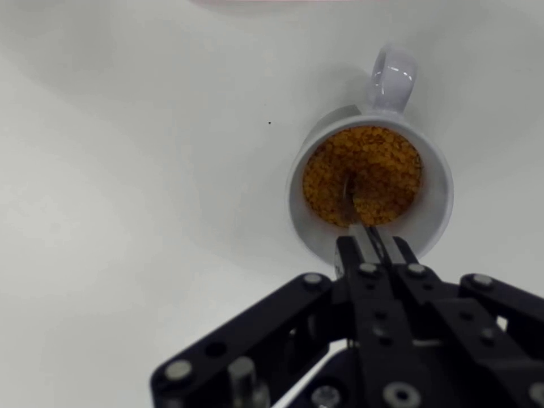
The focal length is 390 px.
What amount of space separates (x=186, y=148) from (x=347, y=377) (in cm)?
26.0

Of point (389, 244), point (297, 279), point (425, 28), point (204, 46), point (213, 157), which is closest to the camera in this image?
point (297, 279)

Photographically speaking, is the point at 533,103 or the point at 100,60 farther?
the point at 100,60

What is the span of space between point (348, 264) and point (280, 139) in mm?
187

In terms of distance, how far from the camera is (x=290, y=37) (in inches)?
10.93

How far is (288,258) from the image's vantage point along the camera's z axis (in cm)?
33.6

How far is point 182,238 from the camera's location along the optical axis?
344 millimetres

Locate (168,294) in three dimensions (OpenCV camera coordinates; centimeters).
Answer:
(-9.5, 8.5, 36.6)

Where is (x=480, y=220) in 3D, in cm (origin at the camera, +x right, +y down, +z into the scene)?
(16.5, 1.3, 29.8)

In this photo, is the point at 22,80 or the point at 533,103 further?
the point at 22,80

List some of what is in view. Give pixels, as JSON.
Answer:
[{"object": "orange grains", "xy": [366, 153]}]

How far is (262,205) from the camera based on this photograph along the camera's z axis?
323 millimetres

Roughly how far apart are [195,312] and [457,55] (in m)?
0.306

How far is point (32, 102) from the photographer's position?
12.76 inches

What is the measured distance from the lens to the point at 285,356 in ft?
0.343

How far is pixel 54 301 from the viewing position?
0.387m

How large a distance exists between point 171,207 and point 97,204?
67mm

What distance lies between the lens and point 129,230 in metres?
0.350
